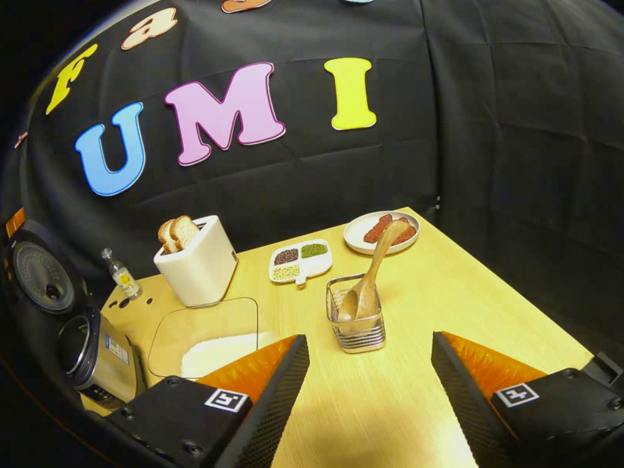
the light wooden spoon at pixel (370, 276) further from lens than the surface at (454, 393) yes
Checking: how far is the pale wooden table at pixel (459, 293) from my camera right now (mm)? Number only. 396
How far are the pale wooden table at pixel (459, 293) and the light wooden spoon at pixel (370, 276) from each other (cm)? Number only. 19.6
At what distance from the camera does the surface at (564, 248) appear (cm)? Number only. 49.7
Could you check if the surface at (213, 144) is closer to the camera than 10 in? no
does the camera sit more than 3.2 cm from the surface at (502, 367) yes
